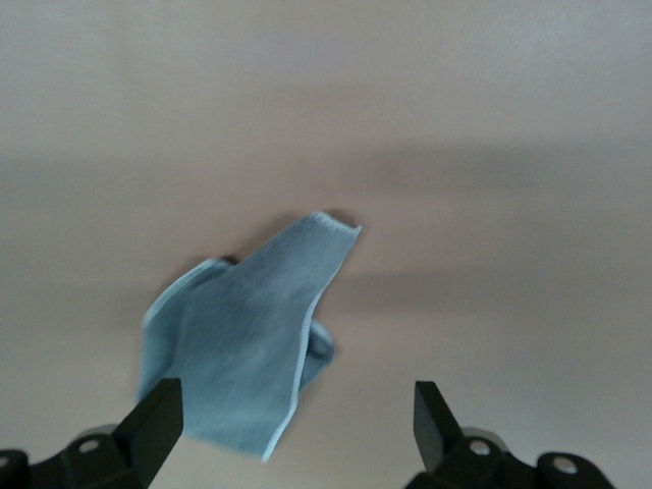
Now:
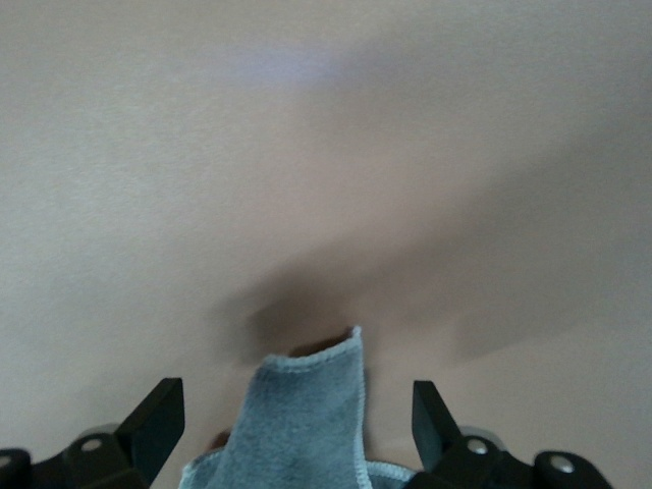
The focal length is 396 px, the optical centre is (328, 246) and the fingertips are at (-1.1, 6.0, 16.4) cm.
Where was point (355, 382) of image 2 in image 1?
[343, 256]
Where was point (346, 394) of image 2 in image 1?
[332, 261]
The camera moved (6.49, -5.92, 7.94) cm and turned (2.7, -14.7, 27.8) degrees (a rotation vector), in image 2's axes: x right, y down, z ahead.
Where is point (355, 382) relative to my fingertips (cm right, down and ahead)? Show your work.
In image 1: (343, 256)
Lens distortion: small
With the camera's turn undone = (343, 256) rotated by (-2.7, 14.7, -27.8) degrees = (452, 241)
Shift in y = 241 - 382 = -141 px
Pixels from centre = 241 - 246 = -5 px
Depth = (focal length × move down - pixels from centre × move ahead) / shift = (396 × (-5.92) - (-5) × 7.94) / (-141) = (-2344.32 - (-39.7)) / (-141) = -2304.62 / (-141) = 16.3 cm
Right of the camera = (x - centre x) × depth / focal length = (355 - 328) × 16.3 / 396 = 1.1 cm
Down from the camera = (y - centre y) × depth / focal length = (382 - 246) × 16.3 / 396 = 5.6 cm
From the fingertips = (right, down, depth) - fingertips = (1.1, 5.6, 16.3) - (-1.1, 6.0, 16.4) = (2.2, -0.4, -0.1) cm
Between the fingers? maybe
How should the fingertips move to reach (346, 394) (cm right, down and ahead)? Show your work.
In image 1: (332, 261)
Lens distortion: small
With the camera's turn undone = (332, 261) rotated by (-2.7, 14.7, -27.8) degrees = (444, 251)
Shift in y = 251 - 394 = -143 px
Pixels from centre = 251 - 246 = 5 px
Depth = (focal length × move down - pixels from centre × move ahead) / shift = (396 × (-5.92) - 5 × 7.94) / (-143) = (-2344.32 - 39.7) / (-143) = -2384.02 / (-143) = 16.7 cm
Right of the camera = (x - centre x) × depth / focal length = (346 - 328) × 16.7 / 396 = 0.8 cm
Down from the camera = (y - centre y) × depth / focal length = (394 - 246) × 16.7 / 396 = 6.2 cm
From the fingertips = (right, down, depth) - fingertips = (0.8, 6.2, 16.7) - (-1.1, 6.0, 16.4) = (1.9, 0.2, 0.3) cm
Between the fingers? yes
